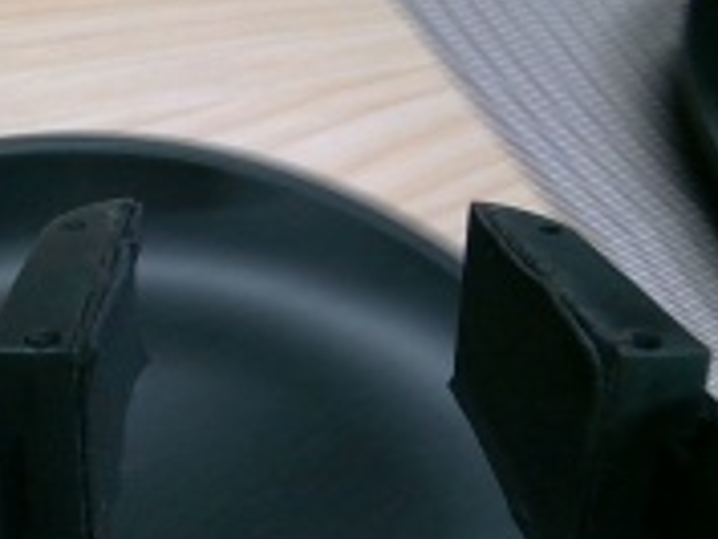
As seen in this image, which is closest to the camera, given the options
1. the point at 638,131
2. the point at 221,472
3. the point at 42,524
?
the point at 42,524

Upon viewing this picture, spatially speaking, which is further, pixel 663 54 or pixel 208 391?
pixel 663 54

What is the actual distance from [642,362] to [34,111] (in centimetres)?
17.6

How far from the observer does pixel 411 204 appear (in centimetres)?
24.8

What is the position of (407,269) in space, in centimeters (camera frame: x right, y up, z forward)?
(0.9, 0.0, 17.9)

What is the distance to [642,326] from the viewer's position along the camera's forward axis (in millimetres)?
79

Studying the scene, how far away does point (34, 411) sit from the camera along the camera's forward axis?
0.070 meters

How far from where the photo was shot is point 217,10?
0.256 metres

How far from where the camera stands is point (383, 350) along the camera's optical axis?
17.4cm

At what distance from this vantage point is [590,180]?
28.7cm

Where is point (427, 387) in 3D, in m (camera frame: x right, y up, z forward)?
(0.013, -0.023, 0.177)

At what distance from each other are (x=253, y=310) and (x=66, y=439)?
10.2 centimetres

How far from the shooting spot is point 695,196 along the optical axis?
0.306 m

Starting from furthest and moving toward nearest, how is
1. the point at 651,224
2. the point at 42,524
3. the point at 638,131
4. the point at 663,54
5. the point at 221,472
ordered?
1. the point at 663,54
2. the point at 638,131
3. the point at 651,224
4. the point at 221,472
5. the point at 42,524

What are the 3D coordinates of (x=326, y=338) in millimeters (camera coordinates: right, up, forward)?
(-7, -13, 173)

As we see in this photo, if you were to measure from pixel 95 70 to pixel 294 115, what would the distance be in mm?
57

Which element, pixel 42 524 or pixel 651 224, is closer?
pixel 42 524

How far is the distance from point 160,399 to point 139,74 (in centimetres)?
10.1

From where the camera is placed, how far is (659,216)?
29.2 cm

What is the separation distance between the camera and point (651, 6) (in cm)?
36.2

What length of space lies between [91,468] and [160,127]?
0.163 meters
